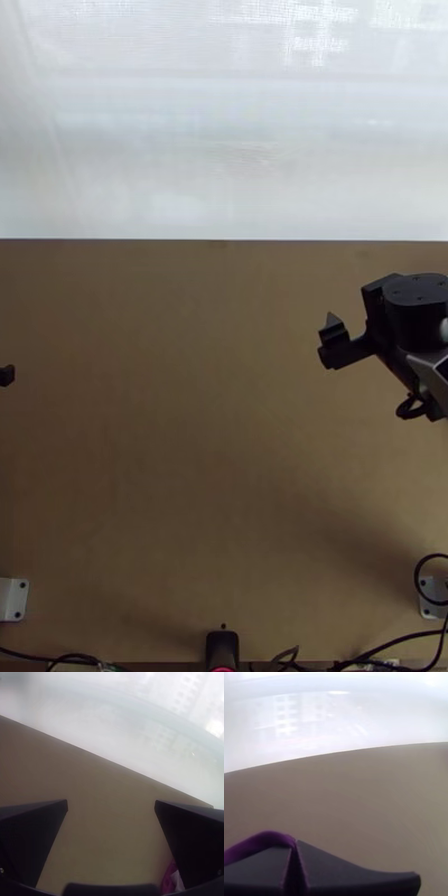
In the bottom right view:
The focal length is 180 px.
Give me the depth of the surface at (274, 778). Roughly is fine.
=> 45 centimetres from the camera.
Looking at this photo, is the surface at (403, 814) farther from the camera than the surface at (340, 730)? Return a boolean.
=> False
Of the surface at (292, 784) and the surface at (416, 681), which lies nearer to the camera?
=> Looks like the surface at (292, 784).
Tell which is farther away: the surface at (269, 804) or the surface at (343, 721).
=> I'd go with the surface at (343, 721).
